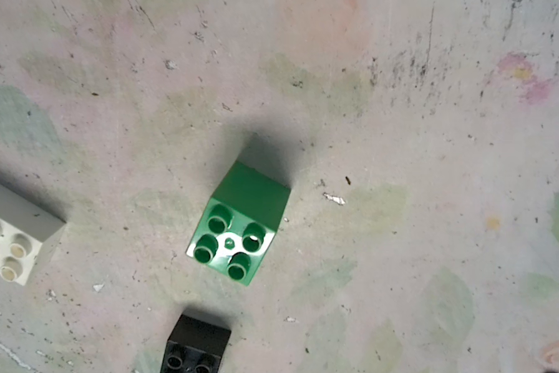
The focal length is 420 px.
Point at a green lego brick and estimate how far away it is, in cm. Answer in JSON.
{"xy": [245, 208], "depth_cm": 18.4}
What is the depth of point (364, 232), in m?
0.22
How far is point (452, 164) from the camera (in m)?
0.20
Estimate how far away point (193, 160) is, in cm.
21.5
